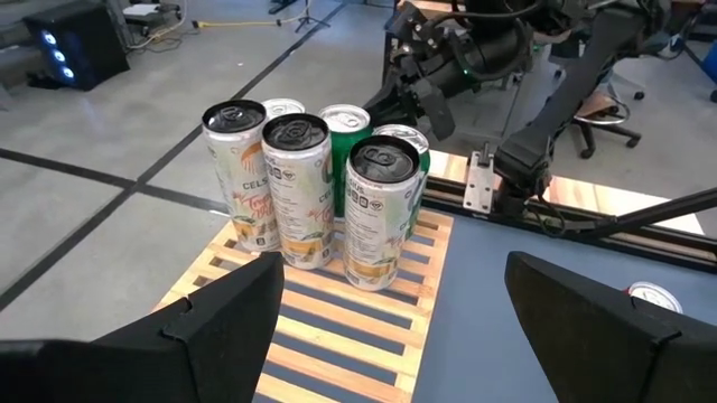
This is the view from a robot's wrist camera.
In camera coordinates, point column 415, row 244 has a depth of 0.42 m.
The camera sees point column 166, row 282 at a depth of 1.47 m.
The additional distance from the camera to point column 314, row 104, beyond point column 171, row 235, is 0.82 m.
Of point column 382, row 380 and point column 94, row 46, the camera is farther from point column 94, row 46.
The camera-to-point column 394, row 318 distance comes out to 0.35 m.
